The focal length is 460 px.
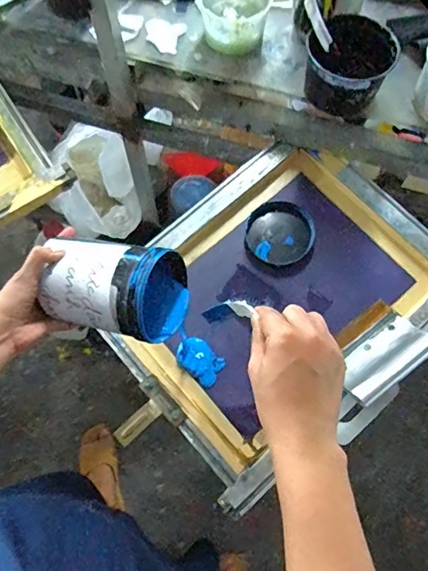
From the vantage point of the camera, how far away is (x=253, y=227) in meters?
0.775

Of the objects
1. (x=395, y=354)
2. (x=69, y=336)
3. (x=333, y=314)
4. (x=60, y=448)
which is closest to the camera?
(x=395, y=354)

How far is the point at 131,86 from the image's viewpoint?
0.785 meters

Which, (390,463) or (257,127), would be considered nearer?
(257,127)

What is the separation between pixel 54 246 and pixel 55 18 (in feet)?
1.515

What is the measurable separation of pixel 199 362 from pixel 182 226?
227 millimetres

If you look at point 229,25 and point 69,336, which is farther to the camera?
point 69,336

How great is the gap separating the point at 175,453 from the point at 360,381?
0.820 m

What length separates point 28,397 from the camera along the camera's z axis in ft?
4.633

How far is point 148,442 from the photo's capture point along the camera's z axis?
1.311 meters

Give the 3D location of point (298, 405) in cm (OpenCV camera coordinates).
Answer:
(6.7, 9.5, 36.3)

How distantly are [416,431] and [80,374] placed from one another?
109.2cm

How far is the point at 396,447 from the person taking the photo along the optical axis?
1481 mm

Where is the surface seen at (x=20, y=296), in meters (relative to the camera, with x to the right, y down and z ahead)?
(-0.216, 0.013, 0.512)

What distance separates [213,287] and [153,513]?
0.827 metres

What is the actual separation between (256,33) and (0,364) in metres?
0.604

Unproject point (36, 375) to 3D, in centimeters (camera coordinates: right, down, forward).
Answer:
(-55.8, 28.1, 143.7)

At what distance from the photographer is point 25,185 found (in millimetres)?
788

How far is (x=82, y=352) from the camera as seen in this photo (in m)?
1.441

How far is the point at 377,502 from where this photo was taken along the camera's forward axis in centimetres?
141.2

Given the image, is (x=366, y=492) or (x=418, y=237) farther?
(x=366, y=492)

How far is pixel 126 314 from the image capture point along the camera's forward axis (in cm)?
49.9

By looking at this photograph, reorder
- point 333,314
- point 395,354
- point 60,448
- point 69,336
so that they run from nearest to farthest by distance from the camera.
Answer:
point 395,354 < point 333,314 < point 60,448 < point 69,336
